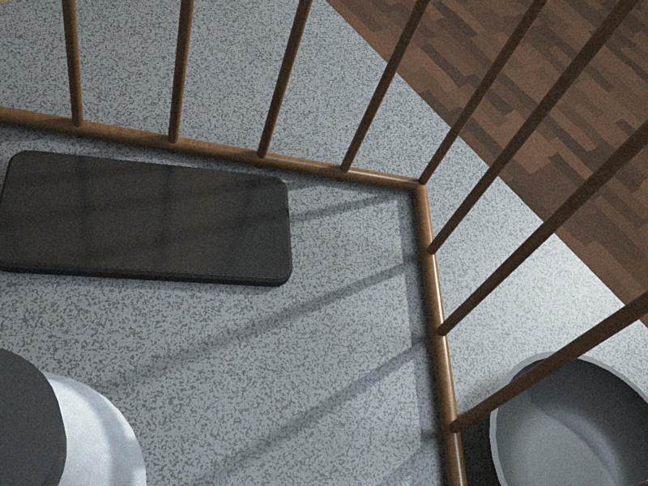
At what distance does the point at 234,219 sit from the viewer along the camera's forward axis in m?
0.316

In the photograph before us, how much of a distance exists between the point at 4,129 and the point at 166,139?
0.082 meters

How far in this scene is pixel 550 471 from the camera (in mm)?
293

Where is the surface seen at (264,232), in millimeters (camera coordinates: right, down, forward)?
(-31, -6, 317)

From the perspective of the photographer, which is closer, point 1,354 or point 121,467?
point 1,354

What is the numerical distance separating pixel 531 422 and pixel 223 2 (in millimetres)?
329

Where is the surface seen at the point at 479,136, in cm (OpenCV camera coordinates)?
(40.0, -27.5, 156.9)

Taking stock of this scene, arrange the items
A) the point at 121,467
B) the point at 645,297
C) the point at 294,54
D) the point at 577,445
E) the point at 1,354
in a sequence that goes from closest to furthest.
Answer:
1. the point at 1,354
2. the point at 121,467
3. the point at 645,297
4. the point at 294,54
5. the point at 577,445

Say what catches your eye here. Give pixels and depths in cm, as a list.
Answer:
- phone [142, 221]: 30.0 cm

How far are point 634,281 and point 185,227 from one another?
4.577 feet

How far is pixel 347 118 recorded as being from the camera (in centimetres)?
39.2

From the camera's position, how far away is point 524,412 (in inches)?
12.00

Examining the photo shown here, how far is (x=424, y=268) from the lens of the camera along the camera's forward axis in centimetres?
33.4

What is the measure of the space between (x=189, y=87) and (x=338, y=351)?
185 millimetres

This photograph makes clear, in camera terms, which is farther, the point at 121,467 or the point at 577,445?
the point at 577,445

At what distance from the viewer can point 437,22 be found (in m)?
1.797

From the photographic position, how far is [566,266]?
0.374 meters

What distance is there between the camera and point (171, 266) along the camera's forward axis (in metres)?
0.291
